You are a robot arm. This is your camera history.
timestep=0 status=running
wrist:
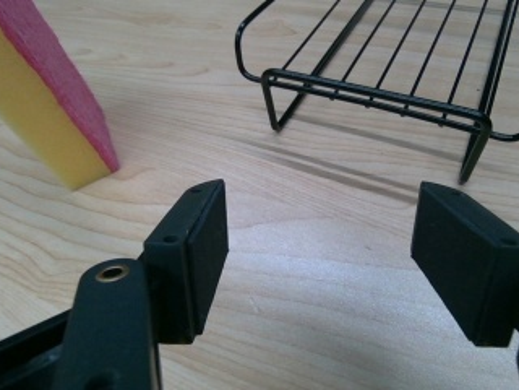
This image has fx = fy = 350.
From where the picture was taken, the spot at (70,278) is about 7 inches away.
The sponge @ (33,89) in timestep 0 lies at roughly 7 inches from the camera.
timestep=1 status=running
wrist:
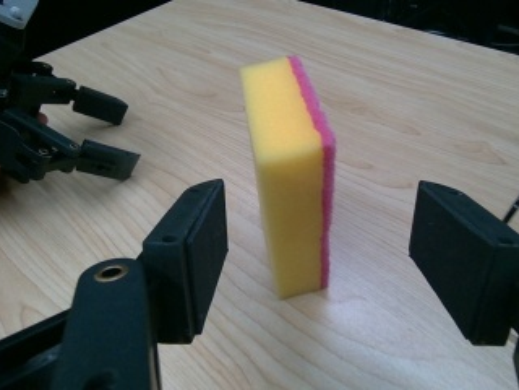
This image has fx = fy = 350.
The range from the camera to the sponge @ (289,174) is 5 inches.
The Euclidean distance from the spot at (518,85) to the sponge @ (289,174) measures 12 inches.
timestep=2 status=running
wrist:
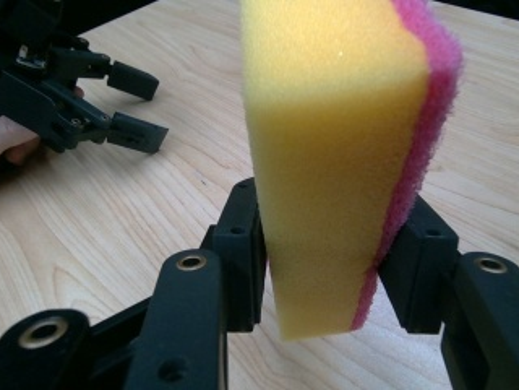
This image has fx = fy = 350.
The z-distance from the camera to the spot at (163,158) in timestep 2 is 11 inches.
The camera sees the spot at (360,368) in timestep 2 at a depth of 6 inches.
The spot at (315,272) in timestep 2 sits 3 inches from the camera.
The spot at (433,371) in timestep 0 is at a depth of 5 inches.
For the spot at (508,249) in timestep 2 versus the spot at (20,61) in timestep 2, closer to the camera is the spot at (508,249) in timestep 2.
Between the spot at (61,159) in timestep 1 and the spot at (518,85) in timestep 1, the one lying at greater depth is the spot at (518,85) in timestep 1.
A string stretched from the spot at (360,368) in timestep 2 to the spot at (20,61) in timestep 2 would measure 11 inches.
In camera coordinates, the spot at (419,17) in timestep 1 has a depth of 60 inches.
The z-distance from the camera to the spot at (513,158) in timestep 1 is 10 inches.
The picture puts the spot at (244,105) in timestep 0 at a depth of 9 inches.
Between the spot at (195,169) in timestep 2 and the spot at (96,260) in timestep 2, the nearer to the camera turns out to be the spot at (96,260) in timestep 2.
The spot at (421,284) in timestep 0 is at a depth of 6 inches.
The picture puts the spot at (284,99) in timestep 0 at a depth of 9 inches.
